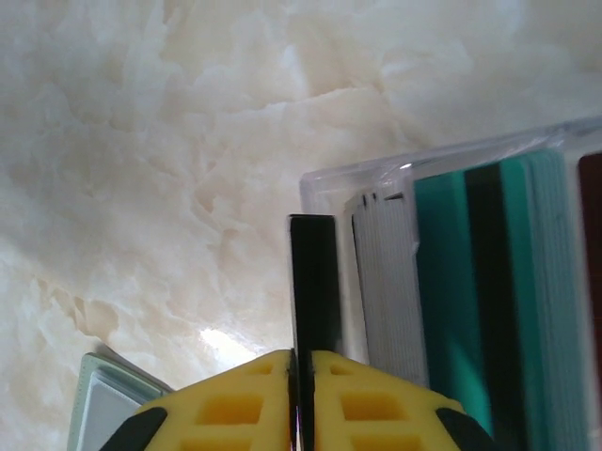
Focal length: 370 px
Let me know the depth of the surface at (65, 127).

22.6 cm

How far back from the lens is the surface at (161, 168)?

19.7 cm

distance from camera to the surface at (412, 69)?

14.4 cm

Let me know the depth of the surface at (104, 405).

20.5 cm

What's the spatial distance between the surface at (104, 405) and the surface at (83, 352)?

4.2 cm

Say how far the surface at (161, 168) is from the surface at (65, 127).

8.2 cm

